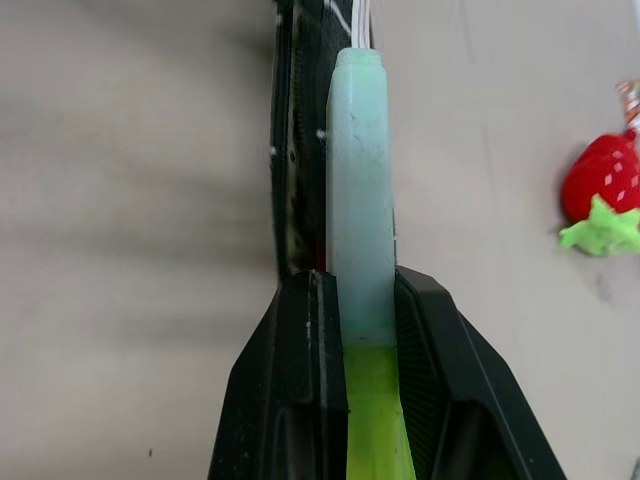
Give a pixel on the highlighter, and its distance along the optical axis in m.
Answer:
[361, 199], 0.090 m

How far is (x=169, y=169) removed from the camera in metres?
0.179

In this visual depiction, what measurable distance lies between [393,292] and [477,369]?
0.027 meters

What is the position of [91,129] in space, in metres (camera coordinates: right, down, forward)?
(-0.094, -0.046, 0.164)

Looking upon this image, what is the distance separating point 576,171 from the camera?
34.5cm

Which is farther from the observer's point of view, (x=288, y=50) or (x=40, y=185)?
(x=40, y=185)

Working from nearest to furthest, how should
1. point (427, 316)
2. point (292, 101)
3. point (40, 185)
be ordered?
point (427, 316)
point (292, 101)
point (40, 185)

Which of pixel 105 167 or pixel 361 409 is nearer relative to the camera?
pixel 361 409

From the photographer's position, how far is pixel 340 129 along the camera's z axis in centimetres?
9.4

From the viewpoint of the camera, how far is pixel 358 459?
82 millimetres

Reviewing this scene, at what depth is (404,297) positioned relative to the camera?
0.079 metres

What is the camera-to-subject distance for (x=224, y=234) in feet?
0.612

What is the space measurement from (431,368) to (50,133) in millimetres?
168

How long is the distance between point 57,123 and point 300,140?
116mm

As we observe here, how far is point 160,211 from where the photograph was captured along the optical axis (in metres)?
0.173

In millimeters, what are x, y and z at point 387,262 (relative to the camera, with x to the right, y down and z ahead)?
(16, 5, 88)

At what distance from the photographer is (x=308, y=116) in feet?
0.344

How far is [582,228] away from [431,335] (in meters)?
0.351
